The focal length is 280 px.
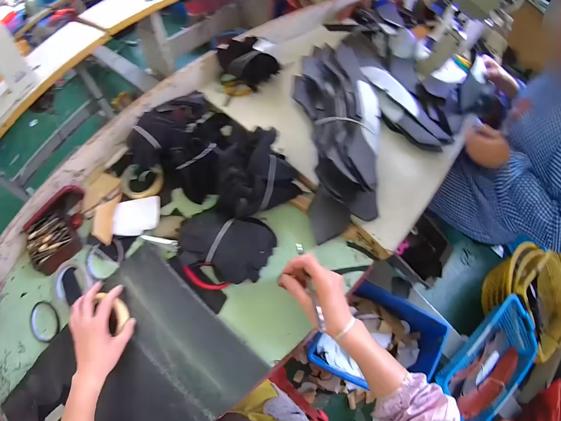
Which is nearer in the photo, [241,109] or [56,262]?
[56,262]

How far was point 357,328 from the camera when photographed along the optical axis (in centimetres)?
36.9

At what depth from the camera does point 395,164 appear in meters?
0.529

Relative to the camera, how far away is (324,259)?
1.545 ft

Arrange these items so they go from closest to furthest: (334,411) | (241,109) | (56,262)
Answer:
(56,262) < (241,109) < (334,411)

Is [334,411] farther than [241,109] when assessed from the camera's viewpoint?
Yes

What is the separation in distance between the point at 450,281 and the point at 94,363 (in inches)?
58.47

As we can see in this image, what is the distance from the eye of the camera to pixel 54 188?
41.4 cm

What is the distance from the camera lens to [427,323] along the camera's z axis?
2.444 ft

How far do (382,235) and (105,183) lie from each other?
21.20 inches

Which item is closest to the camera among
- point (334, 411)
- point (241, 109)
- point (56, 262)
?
point (56, 262)

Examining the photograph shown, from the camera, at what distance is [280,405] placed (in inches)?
19.22

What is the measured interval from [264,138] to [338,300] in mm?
259

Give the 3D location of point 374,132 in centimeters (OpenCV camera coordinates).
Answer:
(17.6, -14.4, 48.0)

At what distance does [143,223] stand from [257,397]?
1.404 feet

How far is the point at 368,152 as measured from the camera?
0.455 meters

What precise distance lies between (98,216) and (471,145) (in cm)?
87.5

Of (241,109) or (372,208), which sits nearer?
(372,208)

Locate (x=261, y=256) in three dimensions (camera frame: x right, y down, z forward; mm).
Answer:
(-30, 74, 436)

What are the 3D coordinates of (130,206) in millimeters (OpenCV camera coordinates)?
(-274, -9, 456)

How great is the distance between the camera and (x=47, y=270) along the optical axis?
15.39 inches

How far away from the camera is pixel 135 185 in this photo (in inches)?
18.89

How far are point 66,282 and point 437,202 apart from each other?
3.224 ft
